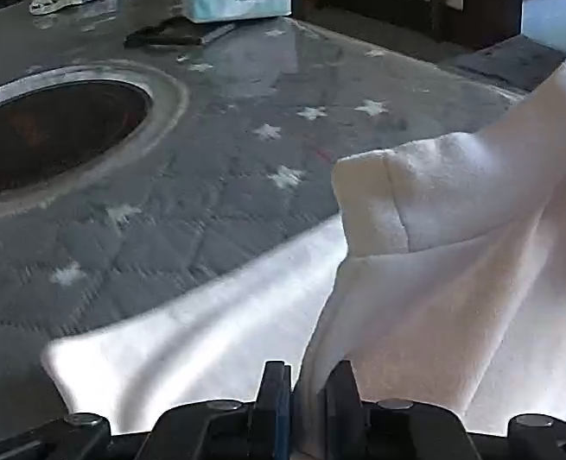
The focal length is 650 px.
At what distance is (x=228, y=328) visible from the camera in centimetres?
33.1

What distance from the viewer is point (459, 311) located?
0.546 feet

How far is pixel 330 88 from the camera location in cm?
57.6

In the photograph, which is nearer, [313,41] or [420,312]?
[420,312]

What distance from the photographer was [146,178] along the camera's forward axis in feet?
1.574

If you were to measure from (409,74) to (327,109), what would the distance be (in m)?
0.104

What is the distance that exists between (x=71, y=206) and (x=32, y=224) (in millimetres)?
32

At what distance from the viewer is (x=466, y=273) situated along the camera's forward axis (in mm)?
168

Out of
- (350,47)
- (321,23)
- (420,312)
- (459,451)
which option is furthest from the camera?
(321,23)

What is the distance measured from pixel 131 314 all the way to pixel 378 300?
225 millimetres

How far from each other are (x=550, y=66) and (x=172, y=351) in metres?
2.251

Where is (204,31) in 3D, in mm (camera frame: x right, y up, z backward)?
(-94, 235, -734)

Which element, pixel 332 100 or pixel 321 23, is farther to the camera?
pixel 321 23

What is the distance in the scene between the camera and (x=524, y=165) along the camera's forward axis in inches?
7.19

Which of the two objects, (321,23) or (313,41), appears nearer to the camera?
(313,41)

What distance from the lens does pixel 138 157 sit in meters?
0.506

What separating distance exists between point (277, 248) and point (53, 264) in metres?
0.148

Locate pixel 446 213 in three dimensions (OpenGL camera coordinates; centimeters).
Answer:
(4.4, 0.4, -16.8)

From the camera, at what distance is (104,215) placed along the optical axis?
44.3 cm

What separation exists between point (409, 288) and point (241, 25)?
0.651 m

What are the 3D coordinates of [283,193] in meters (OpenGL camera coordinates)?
(0.001, 0.025, -0.441)

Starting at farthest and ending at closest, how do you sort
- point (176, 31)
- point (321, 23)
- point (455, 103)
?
point (321, 23), point (176, 31), point (455, 103)

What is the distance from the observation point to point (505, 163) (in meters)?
0.180
